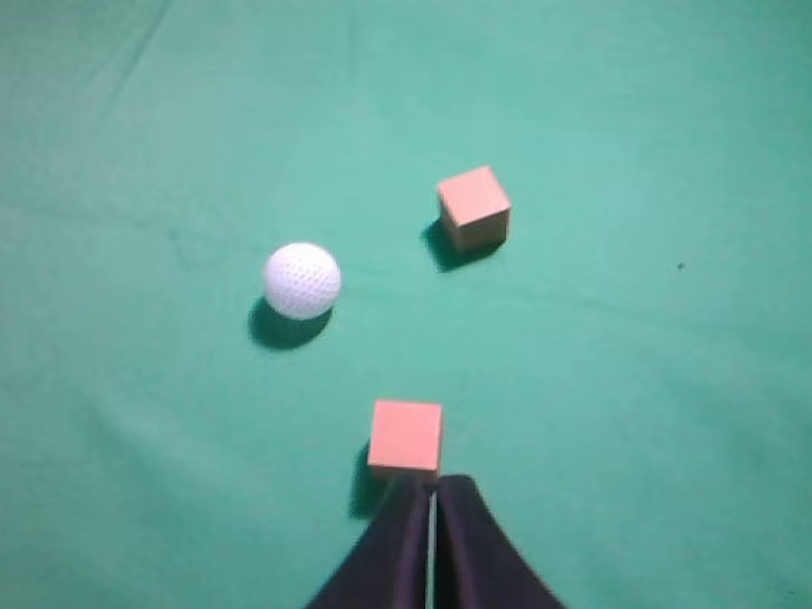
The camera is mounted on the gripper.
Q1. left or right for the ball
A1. Left

